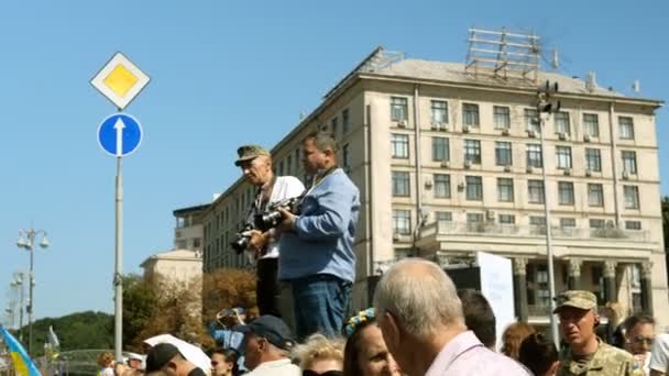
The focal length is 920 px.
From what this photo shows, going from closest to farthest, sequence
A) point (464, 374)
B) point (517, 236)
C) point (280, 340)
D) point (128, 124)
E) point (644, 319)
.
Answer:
1. point (464, 374)
2. point (280, 340)
3. point (644, 319)
4. point (128, 124)
5. point (517, 236)

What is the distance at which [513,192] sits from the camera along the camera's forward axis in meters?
70.9

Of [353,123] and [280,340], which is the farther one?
[353,123]

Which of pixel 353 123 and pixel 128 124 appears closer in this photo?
pixel 128 124

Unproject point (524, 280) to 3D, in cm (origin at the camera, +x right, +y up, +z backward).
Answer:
(1333, -653, -6494)

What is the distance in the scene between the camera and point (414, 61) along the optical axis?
76.2 meters

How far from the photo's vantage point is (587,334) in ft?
20.3

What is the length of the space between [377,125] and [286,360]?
6277 centimetres

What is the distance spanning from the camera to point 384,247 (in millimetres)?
67000

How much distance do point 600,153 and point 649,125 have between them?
5.17 meters

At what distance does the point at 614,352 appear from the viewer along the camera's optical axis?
623 cm

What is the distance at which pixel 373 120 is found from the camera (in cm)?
6819

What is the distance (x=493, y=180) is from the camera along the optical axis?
233 feet

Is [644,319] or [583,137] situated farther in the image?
[583,137]

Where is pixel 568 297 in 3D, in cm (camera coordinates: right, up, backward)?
(157, -74, -621)

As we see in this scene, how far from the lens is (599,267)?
69.2 meters

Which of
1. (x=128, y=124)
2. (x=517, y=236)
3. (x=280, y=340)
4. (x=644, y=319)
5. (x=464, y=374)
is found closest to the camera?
(x=464, y=374)

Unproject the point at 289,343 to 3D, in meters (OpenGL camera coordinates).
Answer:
(-0.29, -1.02, -6.07)

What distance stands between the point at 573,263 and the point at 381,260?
45.5 feet

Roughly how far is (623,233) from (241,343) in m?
65.4

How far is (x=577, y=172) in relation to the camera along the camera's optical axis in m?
73.1

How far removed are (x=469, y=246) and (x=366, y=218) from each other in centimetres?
805

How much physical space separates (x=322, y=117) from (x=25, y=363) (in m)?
65.6
